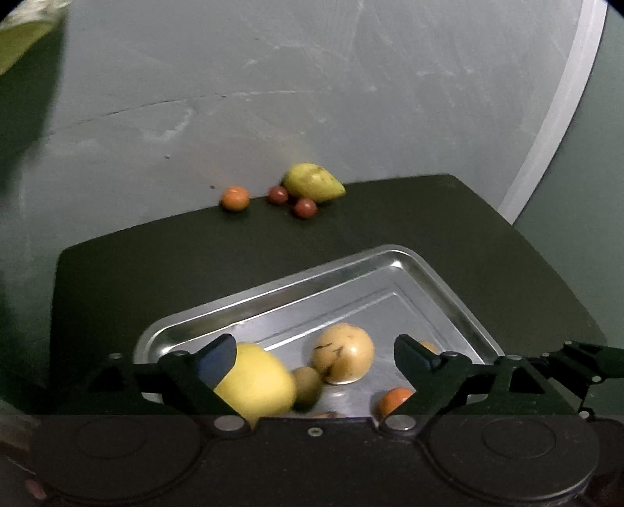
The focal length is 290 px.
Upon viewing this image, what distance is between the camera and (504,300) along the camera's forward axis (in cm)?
31.1

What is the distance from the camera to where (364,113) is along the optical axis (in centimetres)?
33.9

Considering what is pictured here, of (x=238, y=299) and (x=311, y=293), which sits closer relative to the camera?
(x=238, y=299)

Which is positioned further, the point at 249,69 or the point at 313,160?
the point at 313,160

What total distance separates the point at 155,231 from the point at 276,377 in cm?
23.0

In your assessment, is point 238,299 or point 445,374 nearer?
point 445,374

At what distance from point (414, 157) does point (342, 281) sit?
30.2 centimetres

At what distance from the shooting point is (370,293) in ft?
0.93

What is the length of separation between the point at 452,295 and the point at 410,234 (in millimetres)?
112

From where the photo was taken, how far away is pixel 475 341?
0.25 m

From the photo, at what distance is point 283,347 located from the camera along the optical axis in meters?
0.23

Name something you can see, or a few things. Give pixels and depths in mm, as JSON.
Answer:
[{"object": "yellow-green mango", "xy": [312, 181], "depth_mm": 328}, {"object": "small brown fruit", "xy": [307, 385], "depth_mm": 189}, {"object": "yellow fruit", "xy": [257, 383], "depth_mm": 153}, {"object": "steel tray", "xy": [272, 291], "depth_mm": 250}]

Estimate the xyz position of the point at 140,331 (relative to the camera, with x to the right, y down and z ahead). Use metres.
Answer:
(-0.148, 0.053, 0.213)

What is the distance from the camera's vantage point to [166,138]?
24.5 cm

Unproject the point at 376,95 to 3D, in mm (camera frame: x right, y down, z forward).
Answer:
(84, -228, 323)

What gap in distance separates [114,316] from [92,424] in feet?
0.69

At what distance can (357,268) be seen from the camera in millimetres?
291

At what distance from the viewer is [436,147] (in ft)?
1.50
